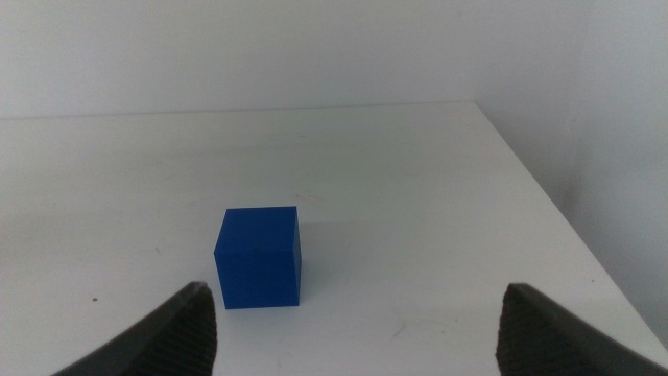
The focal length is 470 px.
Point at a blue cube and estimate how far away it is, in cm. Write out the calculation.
Location: (259, 257)
Edges: (255, 208), (260, 307)
Apparent size = √((260 - 255)² + (307 - 208)²) = 99 px
Physical size ≈ 6.8 cm
Depth = focal length × physical size / apparent size = 470 × 6.8 / 99 = 32.3 cm
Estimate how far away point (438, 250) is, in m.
0.369
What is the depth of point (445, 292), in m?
0.329
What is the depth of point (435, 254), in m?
0.366
